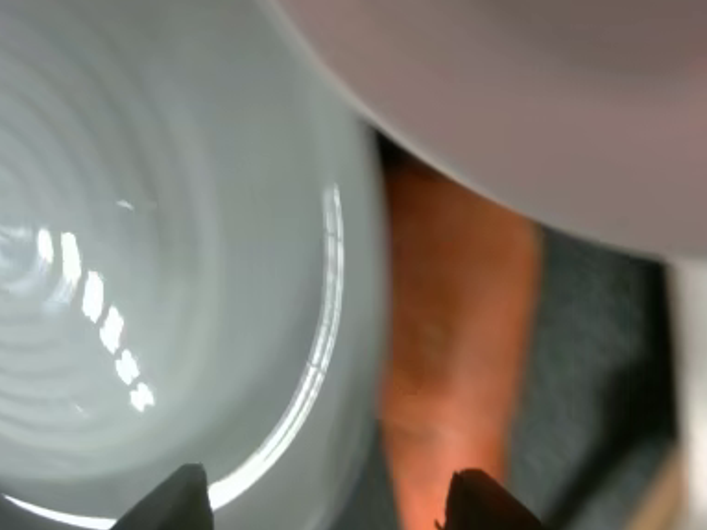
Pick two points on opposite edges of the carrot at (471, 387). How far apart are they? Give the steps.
Physical size ≈ 2.6 cm
Opposite edges: (387, 385), (520, 389)
Size in the image = sqrt((520 - 387)^2 + (389 - 385)^2) = 133 px
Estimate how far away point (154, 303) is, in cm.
14.6
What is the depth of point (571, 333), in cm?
13.0
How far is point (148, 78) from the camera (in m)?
0.121
